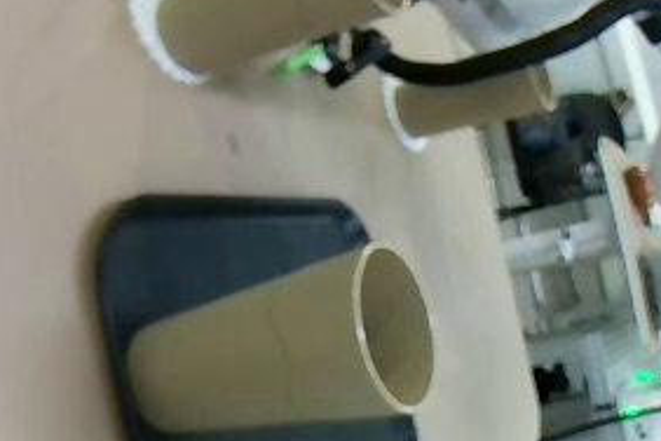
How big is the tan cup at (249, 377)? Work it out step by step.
Actual size ≈ 16.7 cm
Endpoints: (144, 415), (427, 315)
Size in the image = √((427 - 144)² + (415 - 315)²) = 300 px
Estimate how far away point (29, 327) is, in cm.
41.4
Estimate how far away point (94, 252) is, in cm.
46.8
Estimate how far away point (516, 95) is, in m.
0.830
